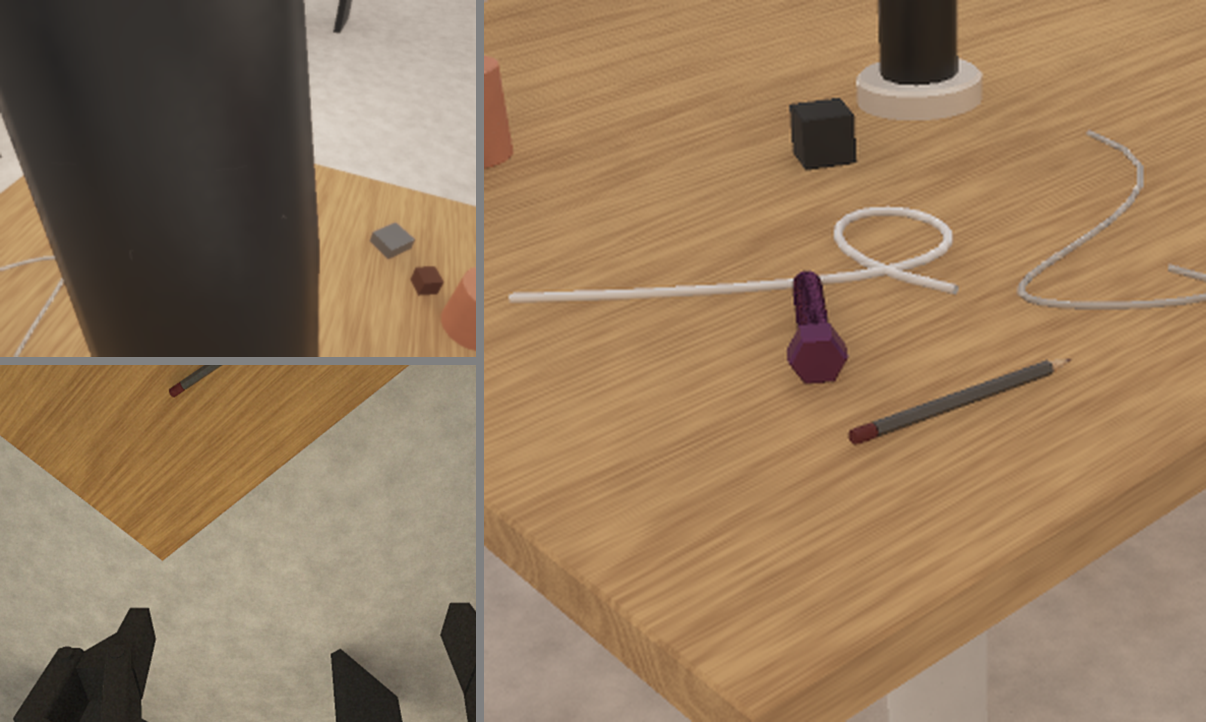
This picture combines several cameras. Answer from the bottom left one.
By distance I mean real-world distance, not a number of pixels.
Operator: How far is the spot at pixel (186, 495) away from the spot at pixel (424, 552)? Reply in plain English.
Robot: Estimated: 91cm.
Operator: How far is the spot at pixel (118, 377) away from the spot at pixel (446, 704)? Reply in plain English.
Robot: Estimated: 154cm.
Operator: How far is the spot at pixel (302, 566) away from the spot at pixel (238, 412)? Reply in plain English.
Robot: Estimated: 90cm.
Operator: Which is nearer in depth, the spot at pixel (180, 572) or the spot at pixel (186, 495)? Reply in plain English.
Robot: I'd say the spot at pixel (186, 495).
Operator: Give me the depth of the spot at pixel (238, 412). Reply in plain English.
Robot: 40cm, roughly.
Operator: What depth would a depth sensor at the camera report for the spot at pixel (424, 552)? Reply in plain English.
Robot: It's 121cm away.
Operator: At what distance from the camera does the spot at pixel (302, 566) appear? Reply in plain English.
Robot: The depth is 127cm.
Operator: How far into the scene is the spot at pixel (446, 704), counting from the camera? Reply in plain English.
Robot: Somewhere near 156cm.
